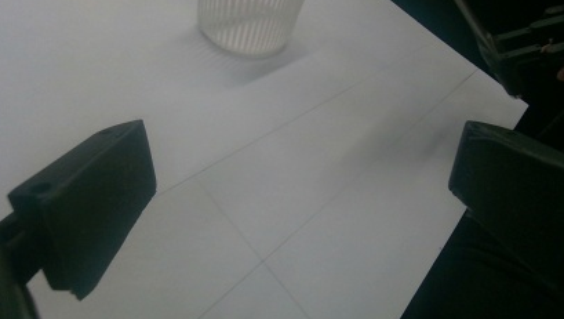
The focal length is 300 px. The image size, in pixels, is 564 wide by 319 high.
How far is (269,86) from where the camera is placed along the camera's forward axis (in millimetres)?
351

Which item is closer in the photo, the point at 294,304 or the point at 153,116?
the point at 294,304

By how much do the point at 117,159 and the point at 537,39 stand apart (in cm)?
41.9

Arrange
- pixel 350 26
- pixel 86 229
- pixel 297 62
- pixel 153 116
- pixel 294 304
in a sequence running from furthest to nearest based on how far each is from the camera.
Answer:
pixel 350 26, pixel 297 62, pixel 153 116, pixel 294 304, pixel 86 229

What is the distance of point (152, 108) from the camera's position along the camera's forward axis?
28.3cm

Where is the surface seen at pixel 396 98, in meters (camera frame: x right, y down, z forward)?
(0.160, -0.085, 0.417)

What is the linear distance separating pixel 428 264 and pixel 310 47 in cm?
30.8

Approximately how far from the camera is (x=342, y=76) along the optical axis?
0.406m

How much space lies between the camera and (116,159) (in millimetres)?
70

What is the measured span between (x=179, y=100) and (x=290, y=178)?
13.5 cm

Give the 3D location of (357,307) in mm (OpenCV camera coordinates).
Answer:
(61, 119, 240)

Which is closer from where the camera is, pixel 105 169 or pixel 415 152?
pixel 105 169

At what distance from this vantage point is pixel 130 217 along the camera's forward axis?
0.248 feet

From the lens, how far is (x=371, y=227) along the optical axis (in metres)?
0.286

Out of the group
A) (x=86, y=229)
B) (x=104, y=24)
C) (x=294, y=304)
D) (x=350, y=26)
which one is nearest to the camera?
(x=86, y=229)

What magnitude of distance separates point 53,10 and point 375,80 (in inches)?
15.41

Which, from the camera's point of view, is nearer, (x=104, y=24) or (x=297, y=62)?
(x=104, y=24)

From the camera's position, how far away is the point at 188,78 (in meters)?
0.318

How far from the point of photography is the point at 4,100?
9.51 inches

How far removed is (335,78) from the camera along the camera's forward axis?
0.400 meters

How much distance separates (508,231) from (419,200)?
0.274 m

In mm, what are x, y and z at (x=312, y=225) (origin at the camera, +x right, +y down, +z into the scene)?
(27, 59, 267)

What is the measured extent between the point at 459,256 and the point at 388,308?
0.366ft
